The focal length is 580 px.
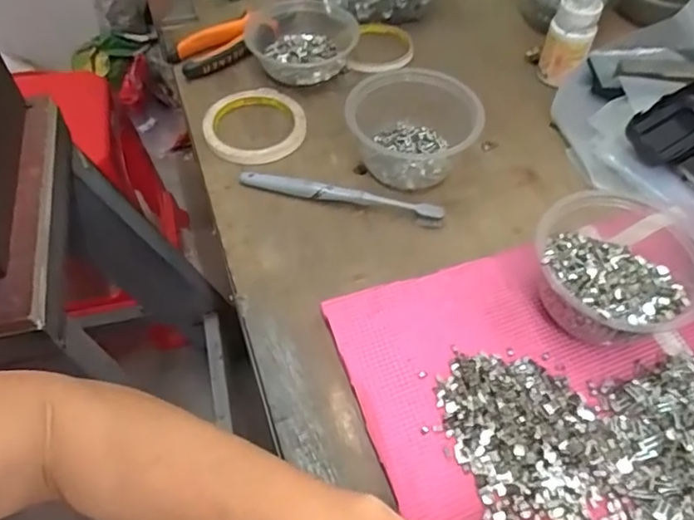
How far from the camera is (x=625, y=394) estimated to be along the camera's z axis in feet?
1.291

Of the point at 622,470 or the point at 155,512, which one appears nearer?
the point at 155,512

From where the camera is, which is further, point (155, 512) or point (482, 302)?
point (482, 302)

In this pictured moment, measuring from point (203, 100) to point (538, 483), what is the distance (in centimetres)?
46.0

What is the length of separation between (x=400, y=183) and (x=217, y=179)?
164 millimetres

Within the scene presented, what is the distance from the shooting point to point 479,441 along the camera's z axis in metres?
0.371

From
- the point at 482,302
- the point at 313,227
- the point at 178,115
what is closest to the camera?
the point at 482,302

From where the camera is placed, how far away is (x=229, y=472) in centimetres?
30.7

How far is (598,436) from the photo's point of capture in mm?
369

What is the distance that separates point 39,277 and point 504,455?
0.416 m

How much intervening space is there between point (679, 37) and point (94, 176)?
0.694 metres

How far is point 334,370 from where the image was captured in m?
0.416

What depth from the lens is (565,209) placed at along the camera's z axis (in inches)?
16.71

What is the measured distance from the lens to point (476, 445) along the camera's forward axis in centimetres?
37.0

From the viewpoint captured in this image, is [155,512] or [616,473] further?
[616,473]

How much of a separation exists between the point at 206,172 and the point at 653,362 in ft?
1.297

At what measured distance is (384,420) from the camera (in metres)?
0.388

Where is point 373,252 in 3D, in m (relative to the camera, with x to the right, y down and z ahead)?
(0.022, -0.006, 0.476)

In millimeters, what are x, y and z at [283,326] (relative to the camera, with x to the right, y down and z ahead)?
(-48, 50, 440)

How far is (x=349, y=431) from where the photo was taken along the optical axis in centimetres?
39.3

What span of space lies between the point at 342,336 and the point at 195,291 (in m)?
0.620

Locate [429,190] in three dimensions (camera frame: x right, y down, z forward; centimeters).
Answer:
(7.3, -6.2, 52.1)

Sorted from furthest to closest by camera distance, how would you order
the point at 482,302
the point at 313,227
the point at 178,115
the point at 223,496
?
the point at 178,115
the point at 313,227
the point at 482,302
the point at 223,496
